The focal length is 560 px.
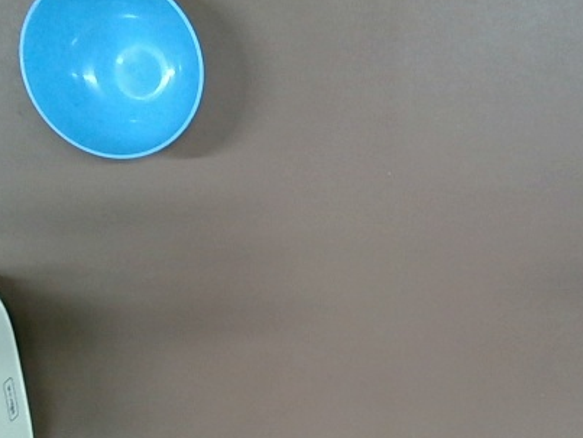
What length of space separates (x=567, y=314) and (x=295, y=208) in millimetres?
284

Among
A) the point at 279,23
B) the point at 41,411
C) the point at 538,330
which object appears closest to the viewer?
the point at 279,23

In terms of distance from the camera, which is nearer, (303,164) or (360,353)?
(303,164)

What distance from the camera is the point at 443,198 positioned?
19.81 inches

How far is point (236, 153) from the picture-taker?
50.7 cm

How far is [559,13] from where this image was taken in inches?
18.31

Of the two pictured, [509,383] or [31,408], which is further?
[31,408]

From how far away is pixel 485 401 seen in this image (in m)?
0.544

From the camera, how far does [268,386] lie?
21.78 inches

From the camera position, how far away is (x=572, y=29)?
46.7 centimetres

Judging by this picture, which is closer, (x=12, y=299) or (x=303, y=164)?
(x=303, y=164)

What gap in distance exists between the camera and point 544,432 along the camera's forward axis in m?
0.548

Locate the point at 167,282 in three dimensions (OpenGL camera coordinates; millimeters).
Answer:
(-116, -60, -536)

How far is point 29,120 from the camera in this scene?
0.512 metres

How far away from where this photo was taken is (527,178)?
49.5 centimetres

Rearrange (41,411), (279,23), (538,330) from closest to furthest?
1. (279,23)
2. (538,330)
3. (41,411)

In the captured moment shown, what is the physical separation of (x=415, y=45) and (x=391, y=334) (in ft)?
0.868

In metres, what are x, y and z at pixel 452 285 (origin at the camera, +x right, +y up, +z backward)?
(0.153, -0.063, -0.520)

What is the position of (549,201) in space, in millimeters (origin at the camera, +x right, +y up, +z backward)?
(236, 16, -498)

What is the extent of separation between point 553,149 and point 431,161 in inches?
4.32

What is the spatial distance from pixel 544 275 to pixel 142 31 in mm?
415

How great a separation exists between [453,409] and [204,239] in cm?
30.2

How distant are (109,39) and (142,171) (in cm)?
11.0
